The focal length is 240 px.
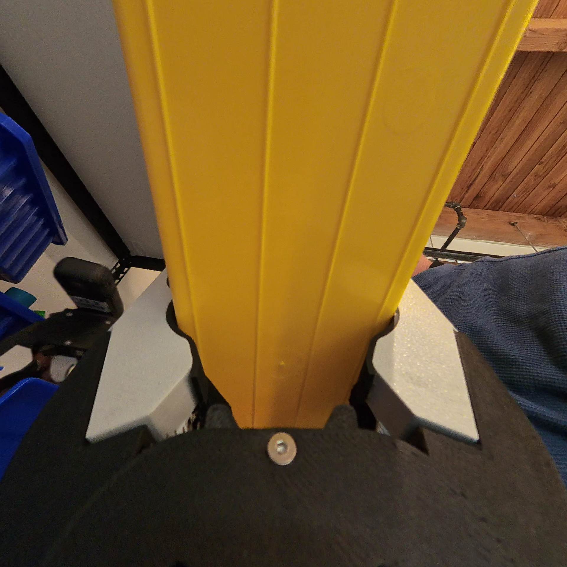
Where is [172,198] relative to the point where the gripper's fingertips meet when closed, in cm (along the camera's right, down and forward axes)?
(-3.0, -0.8, -8.7)

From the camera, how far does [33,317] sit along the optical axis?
0.324 meters

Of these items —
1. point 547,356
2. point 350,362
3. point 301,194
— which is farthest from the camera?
point 547,356

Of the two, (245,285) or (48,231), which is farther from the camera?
(48,231)

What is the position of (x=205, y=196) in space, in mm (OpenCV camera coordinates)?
(-21, -24, 64)

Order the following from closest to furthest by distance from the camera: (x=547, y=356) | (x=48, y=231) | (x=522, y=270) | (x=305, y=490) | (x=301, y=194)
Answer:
1. (x=305, y=490)
2. (x=301, y=194)
3. (x=547, y=356)
4. (x=522, y=270)
5. (x=48, y=231)

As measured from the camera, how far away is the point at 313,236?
7.1 cm

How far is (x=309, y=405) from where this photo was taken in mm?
116

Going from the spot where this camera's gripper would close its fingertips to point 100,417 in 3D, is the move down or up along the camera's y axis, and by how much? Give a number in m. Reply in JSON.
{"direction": "down", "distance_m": 0.048}

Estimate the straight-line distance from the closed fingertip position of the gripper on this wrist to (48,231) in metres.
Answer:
0.436

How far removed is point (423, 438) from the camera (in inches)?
2.14

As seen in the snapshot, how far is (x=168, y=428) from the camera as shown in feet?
0.209

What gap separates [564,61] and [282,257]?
2521 mm

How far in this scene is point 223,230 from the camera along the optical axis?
0.229ft

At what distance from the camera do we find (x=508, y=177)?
1.984m

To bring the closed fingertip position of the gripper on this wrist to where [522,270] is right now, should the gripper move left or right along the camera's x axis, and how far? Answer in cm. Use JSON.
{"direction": "right", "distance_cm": 17.2}

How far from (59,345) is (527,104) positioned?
2.645 metres

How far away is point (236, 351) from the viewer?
9.7cm

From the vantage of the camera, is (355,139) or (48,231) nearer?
(355,139)

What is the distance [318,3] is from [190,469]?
0.093m

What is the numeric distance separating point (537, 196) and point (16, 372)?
316.9 cm

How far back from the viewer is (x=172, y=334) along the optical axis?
0.266 feet

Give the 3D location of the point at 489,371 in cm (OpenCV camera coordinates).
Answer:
(6.0, 2.5, 6.9)

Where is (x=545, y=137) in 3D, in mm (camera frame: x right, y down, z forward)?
(1903, -1060, 1727)

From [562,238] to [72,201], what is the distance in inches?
127.11

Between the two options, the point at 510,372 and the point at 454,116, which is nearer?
the point at 454,116

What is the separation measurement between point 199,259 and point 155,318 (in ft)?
0.106
